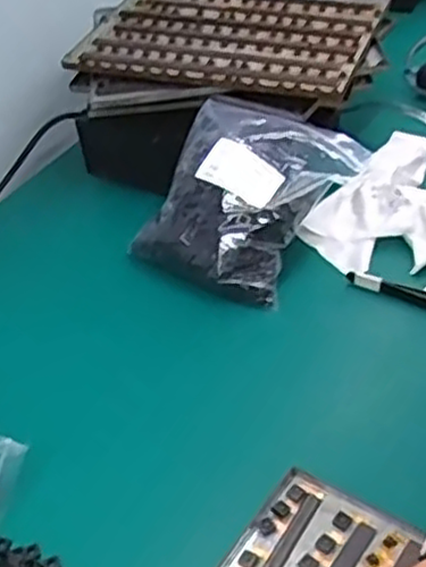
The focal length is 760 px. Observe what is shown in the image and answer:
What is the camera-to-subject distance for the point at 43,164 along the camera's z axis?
2.392 feet

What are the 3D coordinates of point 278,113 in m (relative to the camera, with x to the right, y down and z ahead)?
(0.052, -0.132, 0.604)

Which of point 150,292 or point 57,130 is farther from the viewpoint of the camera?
point 57,130

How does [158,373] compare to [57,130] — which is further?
[57,130]

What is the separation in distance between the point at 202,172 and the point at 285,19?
211 mm

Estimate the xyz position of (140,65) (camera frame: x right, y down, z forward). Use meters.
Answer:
(-0.062, -0.187, 0.666)

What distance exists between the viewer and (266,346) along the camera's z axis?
0.562 m

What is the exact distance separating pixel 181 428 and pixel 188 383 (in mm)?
36

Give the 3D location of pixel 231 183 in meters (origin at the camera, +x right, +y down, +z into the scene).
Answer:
(0.013, -0.073, 0.564)

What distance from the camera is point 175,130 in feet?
2.082

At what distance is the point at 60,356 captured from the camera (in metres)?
0.607

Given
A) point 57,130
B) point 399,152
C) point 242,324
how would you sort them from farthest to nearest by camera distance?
point 57,130
point 399,152
point 242,324

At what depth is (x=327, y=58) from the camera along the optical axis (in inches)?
25.29

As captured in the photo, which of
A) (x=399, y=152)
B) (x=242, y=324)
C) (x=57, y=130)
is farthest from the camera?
(x=57, y=130)

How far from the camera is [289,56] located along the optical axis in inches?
25.60

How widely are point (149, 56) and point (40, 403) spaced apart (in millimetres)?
313

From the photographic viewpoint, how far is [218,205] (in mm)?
557

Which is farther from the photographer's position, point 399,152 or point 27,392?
point 399,152

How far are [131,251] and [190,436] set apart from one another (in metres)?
0.153

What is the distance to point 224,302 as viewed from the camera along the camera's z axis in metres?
0.558

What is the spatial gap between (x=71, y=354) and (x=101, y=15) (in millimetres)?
354

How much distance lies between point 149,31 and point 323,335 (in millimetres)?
340

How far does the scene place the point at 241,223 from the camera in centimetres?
55.1
